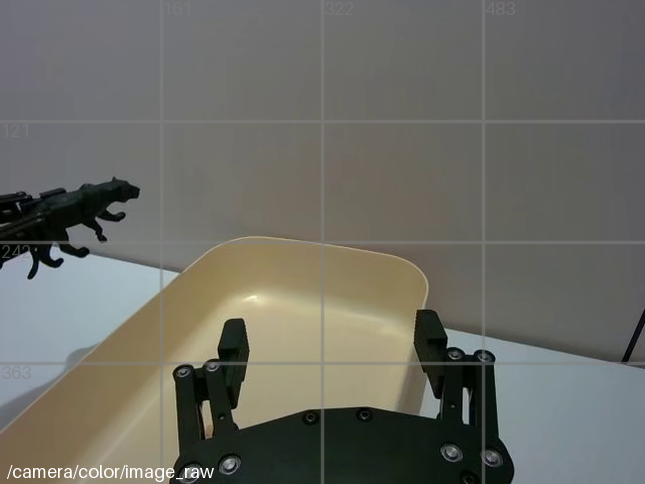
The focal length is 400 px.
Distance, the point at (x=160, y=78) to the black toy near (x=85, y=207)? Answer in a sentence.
The Euclidean distance from the point at (x=160, y=78) to the black toy near (x=85, y=207) measures 16.1 cm.
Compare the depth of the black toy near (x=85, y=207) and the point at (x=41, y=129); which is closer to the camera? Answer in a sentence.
In this photo, of the black toy near (x=85, y=207) and the point at (x=41, y=129), the one closer to the camera is the black toy near (x=85, y=207).
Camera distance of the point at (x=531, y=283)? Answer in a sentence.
The point at (x=531, y=283) has a depth from the camera of 37.0 cm.
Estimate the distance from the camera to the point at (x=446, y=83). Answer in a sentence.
From the viewpoint of this photo, the point at (x=446, y=83) is 30.6 cm away.
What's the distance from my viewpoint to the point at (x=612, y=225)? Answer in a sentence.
In this image, the depth of the point at (x=612, y=225) is roughly 31.6 cm.
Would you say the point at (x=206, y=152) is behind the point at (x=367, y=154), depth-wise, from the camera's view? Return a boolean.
True
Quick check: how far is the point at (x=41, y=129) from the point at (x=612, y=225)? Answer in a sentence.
The segment joining the point at (x=41, y=129) and the point at (x=612, y=225) has a length of 64.5 cm.
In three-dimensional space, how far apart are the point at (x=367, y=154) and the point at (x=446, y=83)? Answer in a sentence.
From the point at (x=367, y=154) to the point at (x=446, y=83) it is 9.1 cm.
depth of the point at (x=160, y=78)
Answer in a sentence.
The image puts the point at (x=160, y=78) at a depth of 40.3 cm.
